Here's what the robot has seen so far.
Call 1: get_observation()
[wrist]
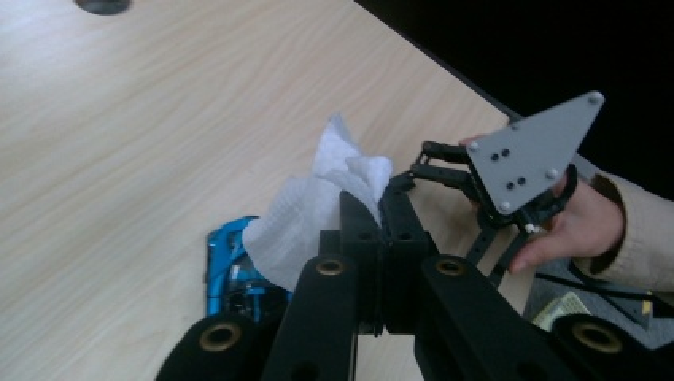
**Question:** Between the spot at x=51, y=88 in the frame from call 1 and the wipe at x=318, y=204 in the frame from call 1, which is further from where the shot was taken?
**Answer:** The farther one is the spot at x=51, y=88 in the frame from call 1.

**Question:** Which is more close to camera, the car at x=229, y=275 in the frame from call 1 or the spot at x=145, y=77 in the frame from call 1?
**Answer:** The car at x=229, y=275 in the frame from call 1 is nearer.

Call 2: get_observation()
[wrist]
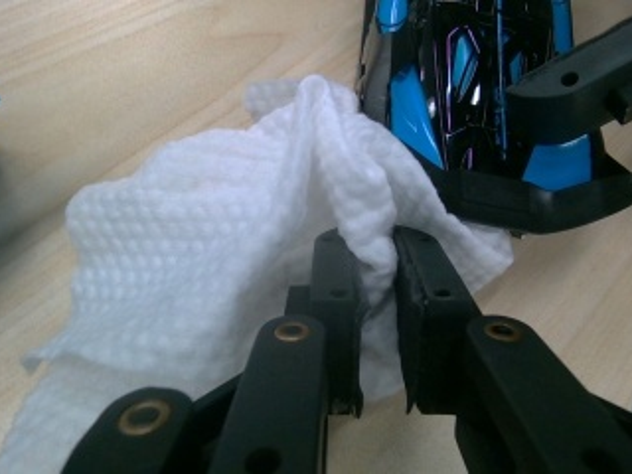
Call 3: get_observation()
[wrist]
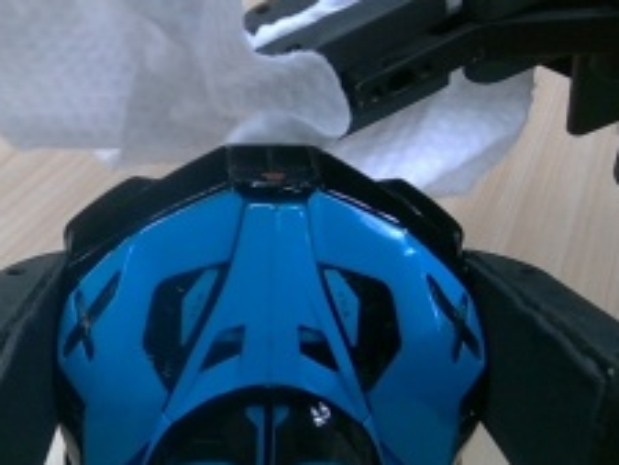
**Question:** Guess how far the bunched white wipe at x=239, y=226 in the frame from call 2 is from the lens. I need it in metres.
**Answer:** It's about 0.089 m away.

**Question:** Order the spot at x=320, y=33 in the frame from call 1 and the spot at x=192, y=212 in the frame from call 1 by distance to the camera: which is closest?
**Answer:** The spot at x=192, y=212 in the frame from call 1 is the nearer one.

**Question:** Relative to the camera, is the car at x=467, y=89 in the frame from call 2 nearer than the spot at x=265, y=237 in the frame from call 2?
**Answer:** No.

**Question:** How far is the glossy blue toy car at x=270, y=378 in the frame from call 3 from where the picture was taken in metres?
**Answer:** Depth: 0.076 m.

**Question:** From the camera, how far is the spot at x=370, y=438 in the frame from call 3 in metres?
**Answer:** The depth is 0.078 m.

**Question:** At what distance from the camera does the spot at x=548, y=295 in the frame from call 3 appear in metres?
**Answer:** Around 0.085 m.

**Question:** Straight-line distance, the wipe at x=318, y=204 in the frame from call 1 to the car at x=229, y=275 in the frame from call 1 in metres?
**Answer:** That's roughly 0.150 m.

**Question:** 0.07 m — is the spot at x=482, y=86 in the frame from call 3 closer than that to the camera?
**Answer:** No.

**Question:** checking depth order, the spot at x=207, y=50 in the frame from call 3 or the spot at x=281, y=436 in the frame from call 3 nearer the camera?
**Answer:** Looks like the spot at x=281, y=436 in the frame from call 3.

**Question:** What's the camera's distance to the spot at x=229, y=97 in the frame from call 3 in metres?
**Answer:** Around 0.108 m.

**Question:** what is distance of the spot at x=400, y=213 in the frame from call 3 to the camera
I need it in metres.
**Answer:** Estimated at 0.084 m.

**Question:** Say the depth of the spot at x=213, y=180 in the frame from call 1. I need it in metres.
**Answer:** Maybe 0.291 m.

